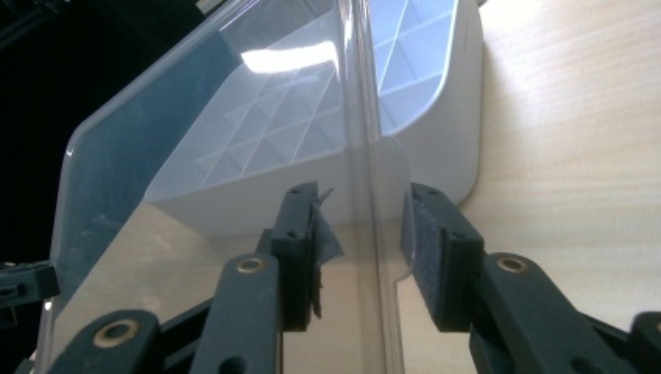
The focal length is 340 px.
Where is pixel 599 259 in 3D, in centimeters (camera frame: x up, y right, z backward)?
(-3.5, 12.8, -16.0)

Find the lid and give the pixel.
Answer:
[156, 156]

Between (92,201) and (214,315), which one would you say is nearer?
(214,315)

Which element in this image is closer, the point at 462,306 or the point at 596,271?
the point at 462,306

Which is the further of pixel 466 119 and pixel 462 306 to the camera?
pixel 466 119

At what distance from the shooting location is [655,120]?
0.18m

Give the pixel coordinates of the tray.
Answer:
(435, 100)

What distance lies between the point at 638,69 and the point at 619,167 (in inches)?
3.03

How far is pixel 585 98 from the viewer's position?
0.21 meters

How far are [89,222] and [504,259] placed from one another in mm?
298

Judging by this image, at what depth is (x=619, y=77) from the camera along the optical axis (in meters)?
0.21

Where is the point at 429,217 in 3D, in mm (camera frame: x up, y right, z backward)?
(-8, 24, -83)

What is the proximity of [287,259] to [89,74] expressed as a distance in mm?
1550

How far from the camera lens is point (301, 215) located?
0.08m

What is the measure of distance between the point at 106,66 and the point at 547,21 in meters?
1.53

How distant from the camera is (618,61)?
219mm

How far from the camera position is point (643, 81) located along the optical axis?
20.1 cm

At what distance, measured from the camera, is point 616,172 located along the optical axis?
0.586 ft

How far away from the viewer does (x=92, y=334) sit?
0.175 feet
